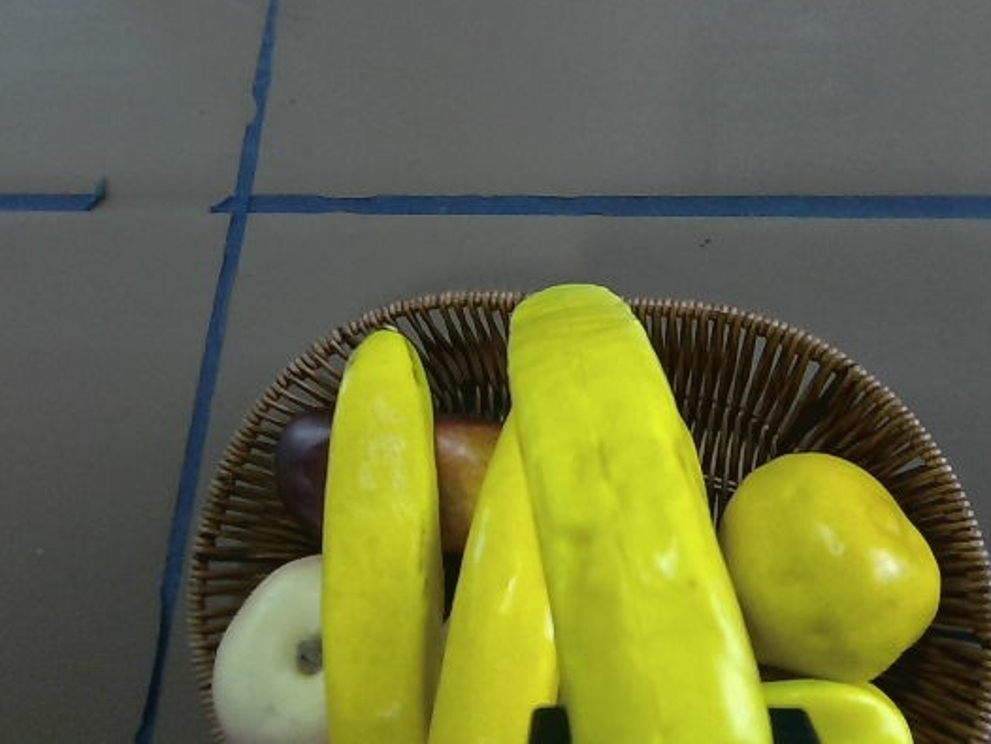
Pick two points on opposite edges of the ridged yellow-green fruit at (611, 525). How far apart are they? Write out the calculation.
Physical size: about 2.4 cm
Endpoints: (539, 543), (705, 504)
Size in pixels = sqrt((705 - 539)^2 + (543 - 504)^2) = 171 px
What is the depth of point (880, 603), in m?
0.28
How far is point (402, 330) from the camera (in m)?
0.38
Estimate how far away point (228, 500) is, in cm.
37.0
